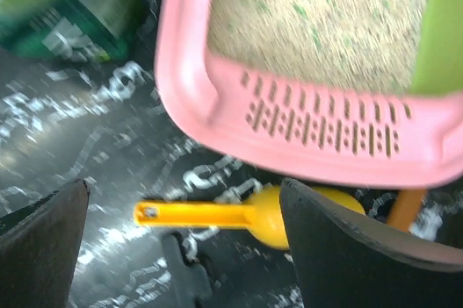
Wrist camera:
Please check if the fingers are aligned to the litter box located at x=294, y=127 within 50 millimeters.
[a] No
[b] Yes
a
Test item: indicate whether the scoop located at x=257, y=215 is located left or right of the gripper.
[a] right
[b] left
a
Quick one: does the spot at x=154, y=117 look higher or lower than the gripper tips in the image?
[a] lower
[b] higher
b
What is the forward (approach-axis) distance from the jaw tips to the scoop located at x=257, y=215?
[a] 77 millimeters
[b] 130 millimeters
a
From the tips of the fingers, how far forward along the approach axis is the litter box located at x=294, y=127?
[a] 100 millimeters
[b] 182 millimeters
a
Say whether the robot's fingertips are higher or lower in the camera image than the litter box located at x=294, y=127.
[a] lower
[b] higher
a
